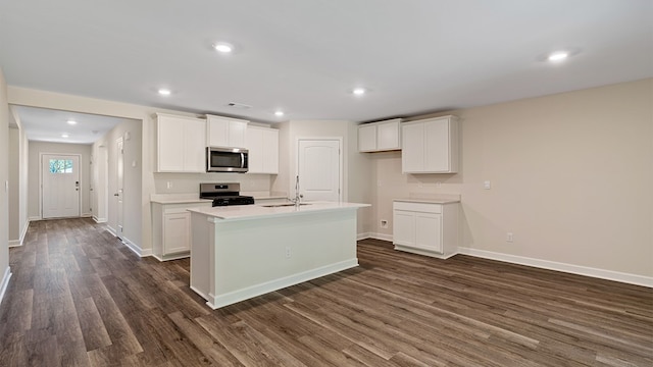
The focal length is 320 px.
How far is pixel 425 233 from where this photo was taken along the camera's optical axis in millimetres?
5008

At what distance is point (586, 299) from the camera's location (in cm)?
325

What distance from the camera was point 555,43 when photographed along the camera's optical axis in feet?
8.73

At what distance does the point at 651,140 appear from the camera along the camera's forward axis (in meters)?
3.59

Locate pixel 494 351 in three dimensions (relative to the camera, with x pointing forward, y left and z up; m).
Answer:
(2.28, -1.20, -1.20)

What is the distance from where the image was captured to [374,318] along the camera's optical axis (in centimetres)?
280

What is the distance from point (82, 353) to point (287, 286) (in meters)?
1.85

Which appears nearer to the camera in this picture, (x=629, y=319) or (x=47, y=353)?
(x=47, y=353)

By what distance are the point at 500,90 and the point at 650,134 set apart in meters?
1.65

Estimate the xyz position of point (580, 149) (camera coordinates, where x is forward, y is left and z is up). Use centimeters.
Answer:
(407, -324, 44)

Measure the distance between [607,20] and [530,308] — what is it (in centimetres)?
247

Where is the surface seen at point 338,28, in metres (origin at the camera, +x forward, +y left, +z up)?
(2.40, -0.09, 1.17)

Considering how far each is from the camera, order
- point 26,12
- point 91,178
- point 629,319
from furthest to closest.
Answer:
point 91,178 > point 629,319 > point 26,12

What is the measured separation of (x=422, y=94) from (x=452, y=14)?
2.08m

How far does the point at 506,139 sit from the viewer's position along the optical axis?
4.68 metres

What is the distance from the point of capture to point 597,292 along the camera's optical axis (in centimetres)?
345

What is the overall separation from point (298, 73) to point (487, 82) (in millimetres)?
2188

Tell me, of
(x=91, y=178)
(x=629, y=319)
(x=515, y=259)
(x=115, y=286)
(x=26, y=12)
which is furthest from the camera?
(x=91, y=178)

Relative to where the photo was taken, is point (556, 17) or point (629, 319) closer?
point (556, 17)

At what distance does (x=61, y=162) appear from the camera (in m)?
9.54

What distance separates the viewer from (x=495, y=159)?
4.80 metres

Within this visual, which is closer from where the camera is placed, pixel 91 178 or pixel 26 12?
pixel 26 12

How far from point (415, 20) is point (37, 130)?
884cm
